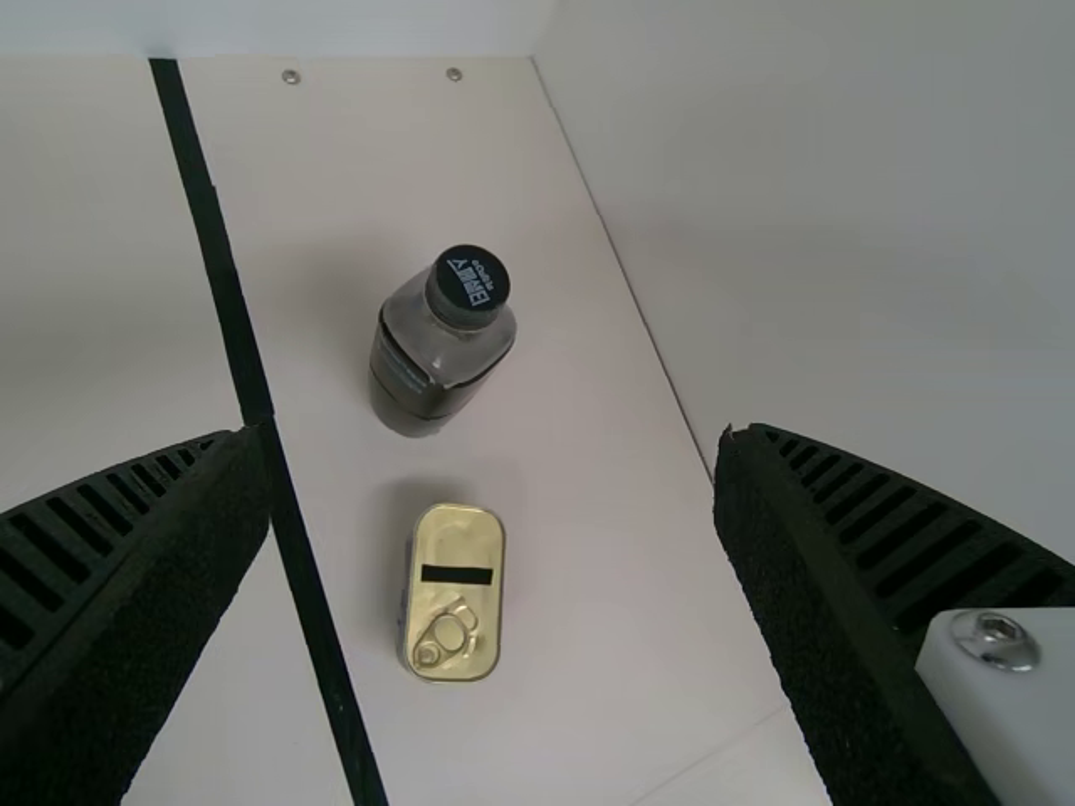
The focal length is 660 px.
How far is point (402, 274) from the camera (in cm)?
49.7
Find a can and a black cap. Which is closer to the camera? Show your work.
Can: at (449, 613), depth ≈ 38.1 cm
Black cap: at (467, 284), depth ≈ 32.1 cm
Compare the depths: 32.1 < 38.1
Closer to the camera: black cap
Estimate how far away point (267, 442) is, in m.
0.422
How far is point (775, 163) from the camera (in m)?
0.412
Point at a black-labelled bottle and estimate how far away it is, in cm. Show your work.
Position in the image: (445, 328)
Opposite edges: (395, 294), (482, 382)
Apparent size = √((482 - 395)² + (382 - 294)²) = 124 px
Actual size ≈ 6.6 cm
Depth = focal length × actual size / apparent size = 660 × 6.6 / 124 = 35.1 cm
